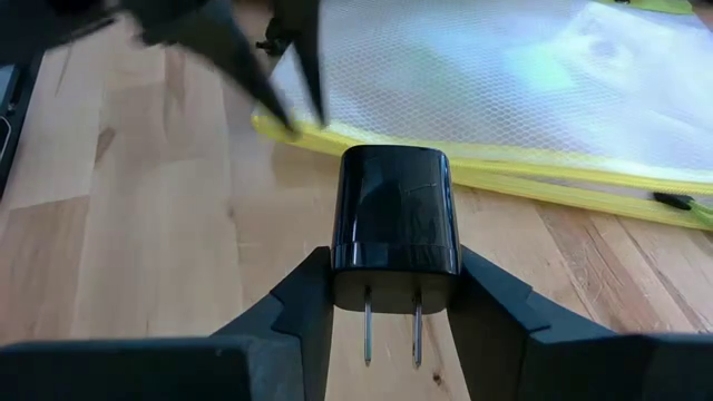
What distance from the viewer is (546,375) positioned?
0.183 feet

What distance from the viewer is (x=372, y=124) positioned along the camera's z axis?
243 mm

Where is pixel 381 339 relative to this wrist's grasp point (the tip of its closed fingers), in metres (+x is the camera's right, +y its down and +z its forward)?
(0.001, 0.051, 0.072)

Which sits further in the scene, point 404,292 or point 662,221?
point 662,221

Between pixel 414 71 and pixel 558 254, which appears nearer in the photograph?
pixel 558 254

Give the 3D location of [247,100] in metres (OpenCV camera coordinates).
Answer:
(-0.081, -0.074, 0.266)

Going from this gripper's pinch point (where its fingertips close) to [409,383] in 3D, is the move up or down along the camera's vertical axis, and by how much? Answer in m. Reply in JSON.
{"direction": "down", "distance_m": 0.068}

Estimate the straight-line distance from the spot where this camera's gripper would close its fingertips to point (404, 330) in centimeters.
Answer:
8.9

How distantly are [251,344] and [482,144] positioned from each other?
21.5 centimetres

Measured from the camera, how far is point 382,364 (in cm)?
17.5

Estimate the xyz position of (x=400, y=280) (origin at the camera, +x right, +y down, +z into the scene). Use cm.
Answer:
(1.0, 1.8, 8.3)

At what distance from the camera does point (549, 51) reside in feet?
0.902

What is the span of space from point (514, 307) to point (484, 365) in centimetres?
1.8

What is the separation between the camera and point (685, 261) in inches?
7.97

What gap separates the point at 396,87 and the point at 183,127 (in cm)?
15.3

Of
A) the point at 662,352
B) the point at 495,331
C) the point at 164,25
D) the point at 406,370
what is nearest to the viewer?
the point at 662,352

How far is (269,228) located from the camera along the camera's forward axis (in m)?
0.212

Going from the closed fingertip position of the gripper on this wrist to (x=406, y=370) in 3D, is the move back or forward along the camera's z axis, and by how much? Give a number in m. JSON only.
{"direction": "forward", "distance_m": 0.064}

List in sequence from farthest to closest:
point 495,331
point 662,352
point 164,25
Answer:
1. point 164,25
2. point 495,331
3. point 662,352

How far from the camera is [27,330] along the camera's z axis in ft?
0.597

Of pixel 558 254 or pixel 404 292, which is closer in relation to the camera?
pixel 404 292

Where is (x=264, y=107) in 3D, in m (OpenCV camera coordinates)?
(-0.044, -0.044, 0.169)

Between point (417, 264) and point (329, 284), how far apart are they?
0.069ft

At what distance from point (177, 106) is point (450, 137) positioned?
19.6 cm

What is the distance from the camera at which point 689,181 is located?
205 millimetres

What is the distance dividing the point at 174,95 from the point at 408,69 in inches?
6.92

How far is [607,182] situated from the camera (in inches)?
8.24
